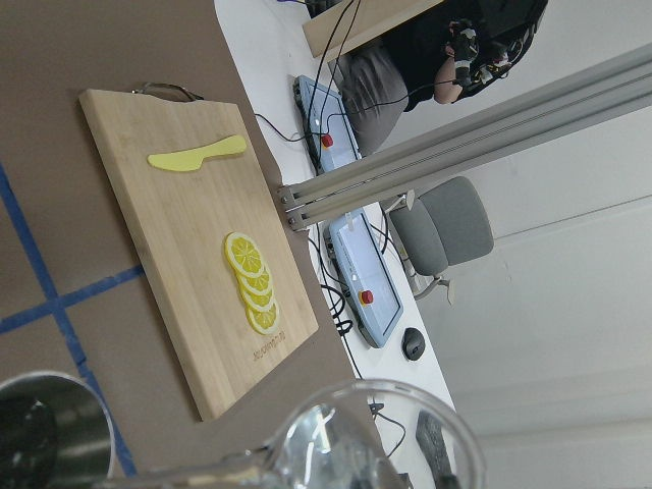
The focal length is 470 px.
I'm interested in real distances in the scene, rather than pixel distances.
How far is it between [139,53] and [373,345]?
74.9cm

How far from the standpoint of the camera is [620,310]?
7.699 feet

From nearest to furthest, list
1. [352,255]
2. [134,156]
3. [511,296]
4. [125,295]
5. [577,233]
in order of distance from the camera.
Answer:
[125,295], [134,156], [352,255], [577,233], [511,296]

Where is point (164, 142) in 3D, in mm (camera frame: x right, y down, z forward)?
(-171, -106, 495)

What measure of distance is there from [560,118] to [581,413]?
87.86 inches

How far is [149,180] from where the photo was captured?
1.515 ft

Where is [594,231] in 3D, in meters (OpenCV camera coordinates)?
(1.303, -0.054, 2.296)

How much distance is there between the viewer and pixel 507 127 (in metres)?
0.55

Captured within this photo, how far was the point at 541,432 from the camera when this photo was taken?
7.657 feet

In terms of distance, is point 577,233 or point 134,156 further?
point 577,233

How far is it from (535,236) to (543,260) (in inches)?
5.16

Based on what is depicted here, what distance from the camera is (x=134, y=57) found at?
518 millimetres

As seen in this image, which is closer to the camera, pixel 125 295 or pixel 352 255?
pixel 125 295

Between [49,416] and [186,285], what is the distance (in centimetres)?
31.1

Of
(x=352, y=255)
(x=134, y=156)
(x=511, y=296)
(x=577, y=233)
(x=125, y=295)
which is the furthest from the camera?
(x=511, y=296)

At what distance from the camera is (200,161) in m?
0.53

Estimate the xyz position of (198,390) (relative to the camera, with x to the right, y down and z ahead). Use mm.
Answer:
(-123, 141, 449)

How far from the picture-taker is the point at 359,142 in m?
1.42

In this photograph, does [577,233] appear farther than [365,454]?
Yes

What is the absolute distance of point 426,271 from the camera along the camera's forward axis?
2416mm

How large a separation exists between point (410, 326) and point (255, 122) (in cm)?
82.6

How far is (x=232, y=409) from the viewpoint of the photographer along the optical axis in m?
0.50

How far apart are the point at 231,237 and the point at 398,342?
2.561 feet
